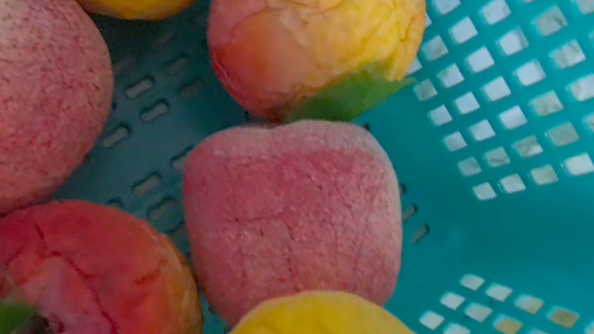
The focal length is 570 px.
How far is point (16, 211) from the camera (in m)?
0.141
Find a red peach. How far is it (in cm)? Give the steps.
Location: (290, 192)
Opposite edges: (188, 232), (399, 202)
Size in the image = √((399 - 188)² + (232 - 202)²) = 213 px
Physical size ≈ 5.8 cm
Distance from the camera = focal length · physical size / size in the image = 570 · 5.8 / 213 = 15.5 cm
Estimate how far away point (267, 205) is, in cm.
14.6
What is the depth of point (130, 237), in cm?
13.9
